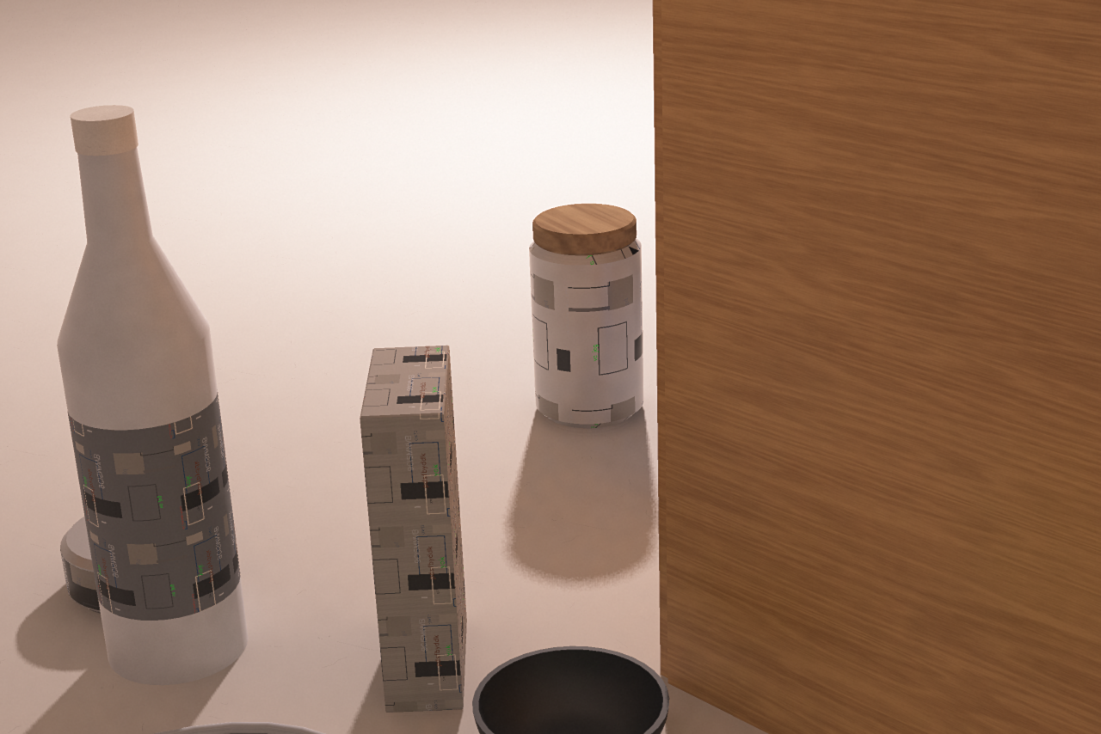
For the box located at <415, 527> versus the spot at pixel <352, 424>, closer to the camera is the box located at <415, 527>.
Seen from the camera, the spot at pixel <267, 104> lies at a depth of 204.7cm.
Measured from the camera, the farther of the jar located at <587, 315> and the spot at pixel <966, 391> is the jar located at <587, 315>.
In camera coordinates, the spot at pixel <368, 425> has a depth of 80.0cm.
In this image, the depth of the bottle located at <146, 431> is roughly 83.8cm.
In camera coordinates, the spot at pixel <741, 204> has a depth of 74.4cm.
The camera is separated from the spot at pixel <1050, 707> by 70.7cm.
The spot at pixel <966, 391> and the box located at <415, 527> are 27.9cm apart.
